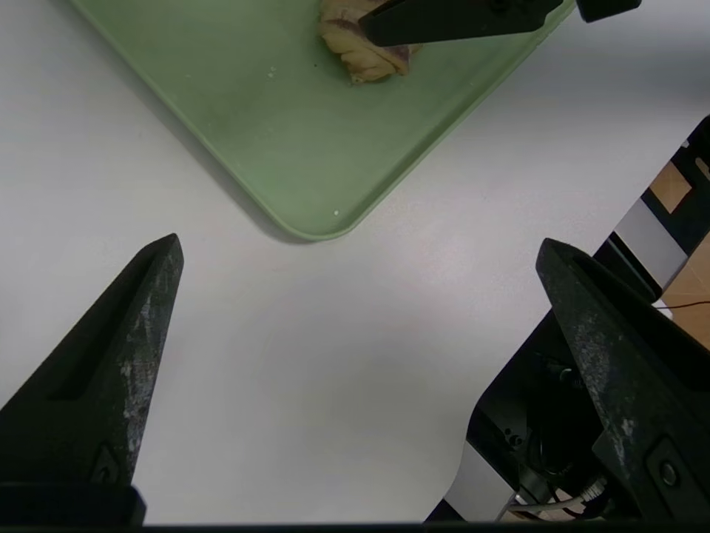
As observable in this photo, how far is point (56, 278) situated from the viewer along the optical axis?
240mm

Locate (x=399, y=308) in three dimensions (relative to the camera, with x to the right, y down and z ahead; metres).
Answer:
(0.028, 0.026, 0.303)

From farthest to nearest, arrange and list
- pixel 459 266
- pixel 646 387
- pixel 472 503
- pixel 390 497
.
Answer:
1. pixel 472 503
2. pixel 459 266
3. pixel 390 497
4. pixel 646 387

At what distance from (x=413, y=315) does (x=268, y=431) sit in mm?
112

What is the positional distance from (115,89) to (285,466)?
9.18 inches

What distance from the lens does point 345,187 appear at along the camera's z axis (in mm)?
294

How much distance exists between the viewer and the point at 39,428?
0.065 m

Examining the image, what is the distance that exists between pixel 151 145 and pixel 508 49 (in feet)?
0.819

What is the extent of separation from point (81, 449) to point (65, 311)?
20.9 centimetres

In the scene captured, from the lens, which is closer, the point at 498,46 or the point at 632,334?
the point at 632,334

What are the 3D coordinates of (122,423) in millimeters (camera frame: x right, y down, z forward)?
(-40, 27, 80)

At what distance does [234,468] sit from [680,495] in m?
0.234

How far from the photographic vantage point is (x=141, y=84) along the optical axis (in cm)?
26.0

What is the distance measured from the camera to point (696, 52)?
1.321 feet

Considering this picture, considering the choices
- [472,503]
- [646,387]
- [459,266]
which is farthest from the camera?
[472,503]

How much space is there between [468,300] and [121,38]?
0.855ft

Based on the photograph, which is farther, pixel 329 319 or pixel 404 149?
pixel 404 149

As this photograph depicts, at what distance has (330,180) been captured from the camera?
0.291 m

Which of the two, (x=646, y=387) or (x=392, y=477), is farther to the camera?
(x=392, y=477)

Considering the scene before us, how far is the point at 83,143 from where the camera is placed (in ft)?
0.813

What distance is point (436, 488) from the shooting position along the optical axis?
30.3 cm

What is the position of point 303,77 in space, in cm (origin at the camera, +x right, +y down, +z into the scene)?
(-3.2, -11.5, 28.9)

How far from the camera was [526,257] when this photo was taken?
33.6cm
